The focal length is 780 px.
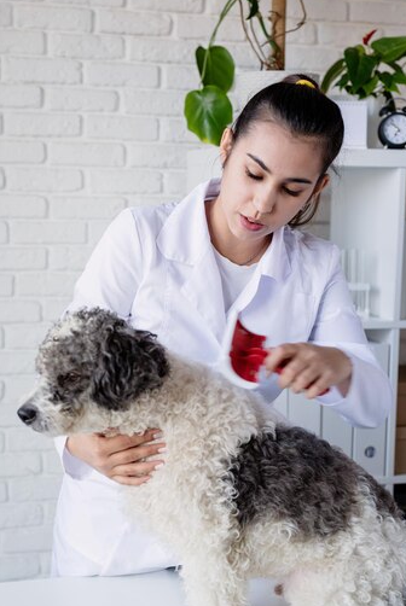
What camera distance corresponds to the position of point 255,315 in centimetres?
144

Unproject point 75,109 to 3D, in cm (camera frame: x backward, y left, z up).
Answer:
(-246, 40, 61)

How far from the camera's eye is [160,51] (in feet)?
8.19

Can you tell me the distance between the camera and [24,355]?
2508 mm

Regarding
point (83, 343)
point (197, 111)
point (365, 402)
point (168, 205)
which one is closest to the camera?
point (83, 343)

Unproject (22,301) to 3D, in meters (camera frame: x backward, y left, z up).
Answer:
(-2.49, 0.58, 0.01)

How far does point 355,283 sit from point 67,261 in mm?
916

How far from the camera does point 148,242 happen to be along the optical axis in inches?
57.2

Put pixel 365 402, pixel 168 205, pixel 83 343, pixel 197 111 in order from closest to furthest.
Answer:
pixel 83 343 → pixel 365 402 → pixel 168 205 → pixel 197 111

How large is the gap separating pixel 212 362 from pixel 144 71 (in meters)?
1.38

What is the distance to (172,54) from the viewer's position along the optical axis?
8.23 ft

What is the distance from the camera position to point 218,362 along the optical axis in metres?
1.32

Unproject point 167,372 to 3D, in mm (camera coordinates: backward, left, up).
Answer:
(-1049, 48, -94)

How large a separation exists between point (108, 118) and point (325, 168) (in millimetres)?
1282

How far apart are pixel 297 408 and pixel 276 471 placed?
126cm

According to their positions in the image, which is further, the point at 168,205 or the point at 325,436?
the point at 325,436

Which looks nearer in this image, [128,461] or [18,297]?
[128,461]

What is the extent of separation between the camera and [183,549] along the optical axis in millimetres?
1045

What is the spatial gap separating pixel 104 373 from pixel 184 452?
0.16 m

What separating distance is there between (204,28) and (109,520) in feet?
5.52

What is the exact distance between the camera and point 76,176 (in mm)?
2483

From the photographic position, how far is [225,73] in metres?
2.28

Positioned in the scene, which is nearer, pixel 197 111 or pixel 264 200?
pixel 264 200
